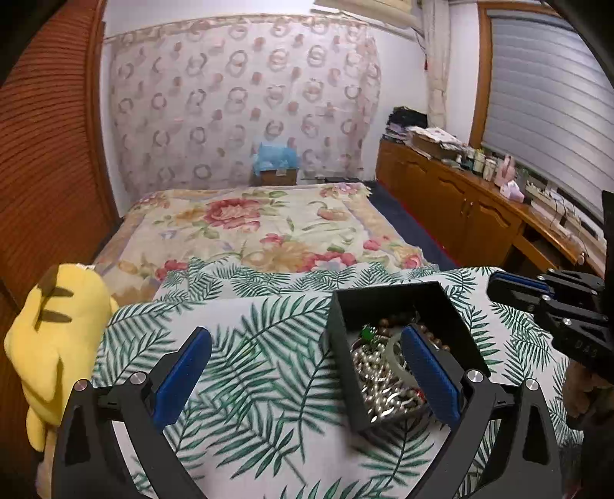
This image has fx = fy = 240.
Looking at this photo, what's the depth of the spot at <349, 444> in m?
0.16 m.

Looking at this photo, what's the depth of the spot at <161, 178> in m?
1.65 m.

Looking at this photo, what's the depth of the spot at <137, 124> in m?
1.29 m.

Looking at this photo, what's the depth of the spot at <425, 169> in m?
1.51 m.

